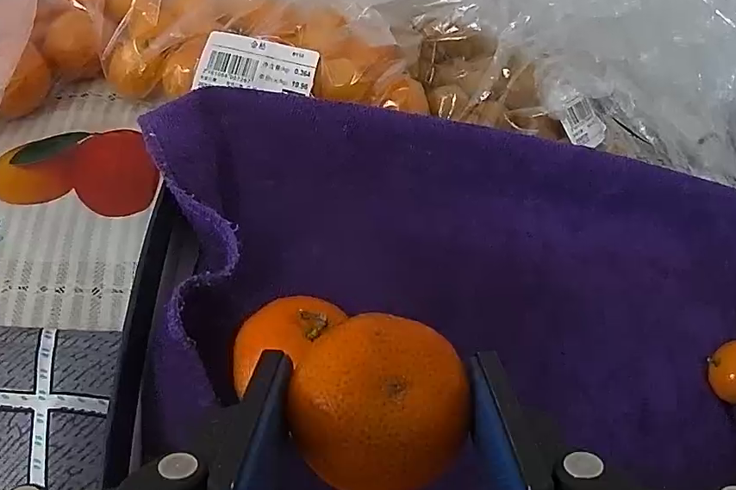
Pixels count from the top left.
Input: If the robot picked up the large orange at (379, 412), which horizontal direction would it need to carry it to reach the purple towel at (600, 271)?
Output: right
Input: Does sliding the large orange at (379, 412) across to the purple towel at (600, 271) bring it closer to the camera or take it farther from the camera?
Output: farther
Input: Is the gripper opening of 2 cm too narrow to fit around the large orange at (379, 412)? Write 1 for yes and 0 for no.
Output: 1
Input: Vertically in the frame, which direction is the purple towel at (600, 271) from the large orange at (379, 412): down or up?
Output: up
